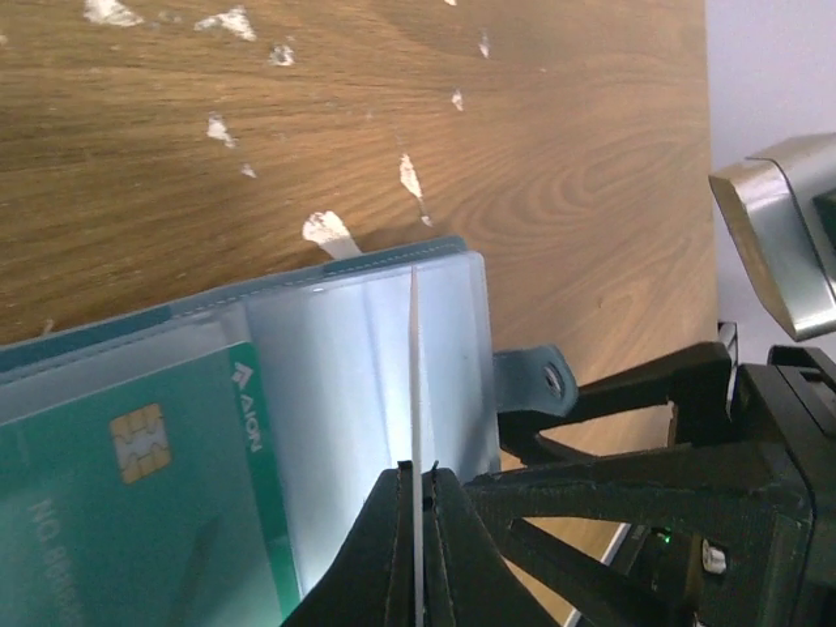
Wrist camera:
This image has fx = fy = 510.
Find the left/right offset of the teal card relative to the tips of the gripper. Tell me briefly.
Roughly 4.4 cm to the left.
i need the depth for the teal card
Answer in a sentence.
It's about 8.2 cm away.
